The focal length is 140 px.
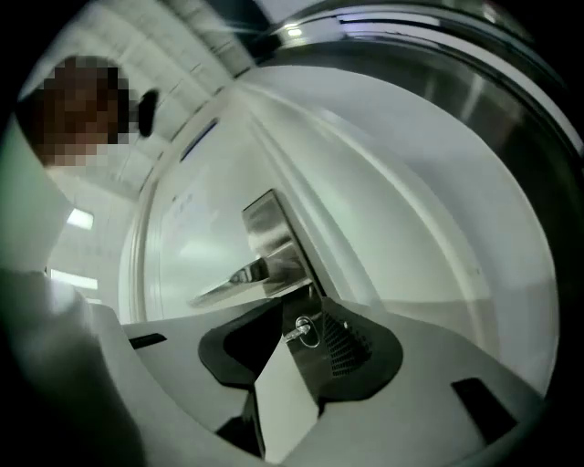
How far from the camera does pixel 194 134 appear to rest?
612mm

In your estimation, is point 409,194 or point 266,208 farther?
point 266,208

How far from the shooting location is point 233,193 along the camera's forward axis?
0.268 metres

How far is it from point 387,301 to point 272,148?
24.9cm

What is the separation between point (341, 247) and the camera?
0.124 metres

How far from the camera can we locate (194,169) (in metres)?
0.415

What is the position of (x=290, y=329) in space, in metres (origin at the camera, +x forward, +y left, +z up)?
(0.145, 0.005, -0.116)

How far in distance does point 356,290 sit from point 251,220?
182mm

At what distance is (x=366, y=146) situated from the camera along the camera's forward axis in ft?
0.375

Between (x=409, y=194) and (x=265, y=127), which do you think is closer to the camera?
(x=409, y=194)

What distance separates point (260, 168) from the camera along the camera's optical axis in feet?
0.825

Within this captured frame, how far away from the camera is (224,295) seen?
13.3 cm

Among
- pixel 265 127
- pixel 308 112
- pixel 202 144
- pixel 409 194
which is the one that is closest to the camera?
pixel 409 194

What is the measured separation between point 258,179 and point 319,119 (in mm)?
147

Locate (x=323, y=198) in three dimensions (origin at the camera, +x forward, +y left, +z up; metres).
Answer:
(0.141, -0.030, 0.036)

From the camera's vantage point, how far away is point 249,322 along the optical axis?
6.7cm

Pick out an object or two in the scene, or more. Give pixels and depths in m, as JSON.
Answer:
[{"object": "lock plate", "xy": [273, 228], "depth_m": 0.195}, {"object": "key", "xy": [304, 329], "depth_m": 0.138}, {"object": "door handle", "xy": [240, 281], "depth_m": 0.121}]

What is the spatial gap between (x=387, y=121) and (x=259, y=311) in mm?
232
